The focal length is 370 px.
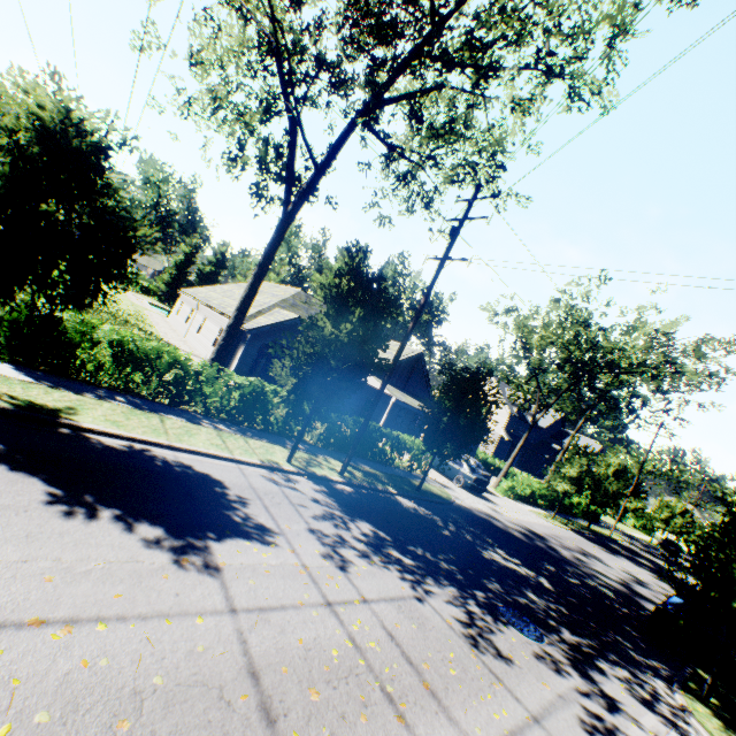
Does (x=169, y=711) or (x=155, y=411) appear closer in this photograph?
(x=169, y=711)

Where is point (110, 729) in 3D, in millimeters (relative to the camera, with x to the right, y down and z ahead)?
(-2293, 3227, 3283)

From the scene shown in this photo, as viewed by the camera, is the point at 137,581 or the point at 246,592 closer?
the point at 137,581

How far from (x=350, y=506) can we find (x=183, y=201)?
81.7 m

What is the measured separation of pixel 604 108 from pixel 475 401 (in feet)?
45.4

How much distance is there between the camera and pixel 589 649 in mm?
9359

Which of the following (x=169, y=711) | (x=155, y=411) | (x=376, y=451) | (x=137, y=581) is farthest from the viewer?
(x=376, y=451)

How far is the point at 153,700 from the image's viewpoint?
3.66m

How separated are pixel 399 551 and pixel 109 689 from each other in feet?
23.8

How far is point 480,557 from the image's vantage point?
12.3m

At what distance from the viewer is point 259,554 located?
267 inches

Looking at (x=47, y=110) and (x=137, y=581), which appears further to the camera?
(x=47, y=110)

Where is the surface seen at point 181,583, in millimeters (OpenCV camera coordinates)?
(-2676, 3088, 5270)

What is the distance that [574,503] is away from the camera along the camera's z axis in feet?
117

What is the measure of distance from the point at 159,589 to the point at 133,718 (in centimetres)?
170

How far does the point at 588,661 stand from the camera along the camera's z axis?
28.5ft

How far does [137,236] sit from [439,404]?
502 inches

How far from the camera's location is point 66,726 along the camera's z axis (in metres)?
3.16

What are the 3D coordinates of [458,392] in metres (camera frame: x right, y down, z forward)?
(4.08, 1.12, 16.62)

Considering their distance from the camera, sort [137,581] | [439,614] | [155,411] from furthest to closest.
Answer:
[155,411] > [439,614] > [137,581]

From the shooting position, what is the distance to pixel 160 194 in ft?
216

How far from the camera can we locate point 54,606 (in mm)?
4109

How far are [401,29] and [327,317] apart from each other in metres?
9.56
